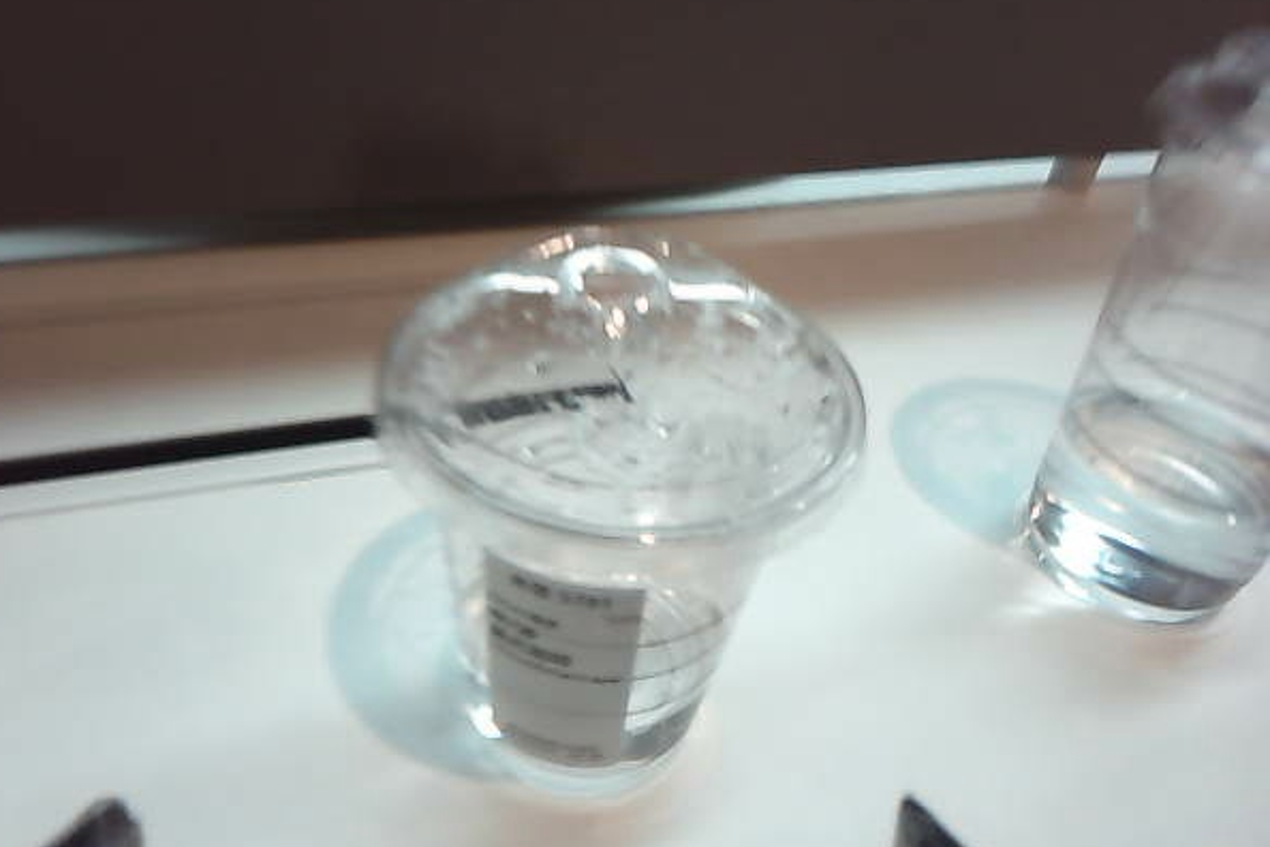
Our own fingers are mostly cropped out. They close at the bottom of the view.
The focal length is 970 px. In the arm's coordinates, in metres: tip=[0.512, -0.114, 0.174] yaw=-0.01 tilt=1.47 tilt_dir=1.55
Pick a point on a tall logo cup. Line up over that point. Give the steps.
Tall logo cup: pixel (1166, 343)
Where the gripper would land: below the picture
Error right in the picture ≈ 0.158 m
Error up in the picture ≈ 0.173 m
Picture right, in the arm's axes = (cos(yaw), sin(yaw)) = (cos(-0.01), sin(-0.01)) = (1.000, -0.010)
Picture up, in the arm's axes = (-sin(yaw), cos(yaw)) = (0.010, 1.000)
Move = error right * picture right + error up * picture up = 0.158 * (1.000, -0.010) + 0.173 * (0.010, 1.000) = (0.160, 0.171) m
Goal = tip + move = (0.512, -0.114) + (0.160, 0.171) = (0.672, 0.057) m
Length of the move = sqrt(0.160^2 + 0.171^2) = 0.234 m
Lined up to begin with (within 0.02 m)? 0.234 >= 0.02, so no
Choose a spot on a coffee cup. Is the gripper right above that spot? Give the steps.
Coffee cup: pixel (616, 501)
Where the gripper would land: below the picture
Error right in the picture ≈ 0.012 m
Error up in the picture ≈ 0.084 m
Picture right, in the arm's axes = (cos(yaw), sin(yaw)) = (cos(-0.01), sin(-0.01)) = (1.000, -0.010)
Picture up, in the arm's axes = (-sin(yaw), cos(yaw)) = (0.010, 1.000)
Move = error right * picture right + error up * picture up = 0.012 * (1.000, -0.010) + 0.084 * (0.010, 1.000) = (0.013, 0.084) m
Goal = tip + move = (0.512, -0.114) + (0.013, 0.084) = (0.525, -0.030) m
Length of the move = sqrt(0.013^2 + 0.084^2) = 0.085 m
Lined up (within 0.02 m)? 0.085 >= 0.02, so no
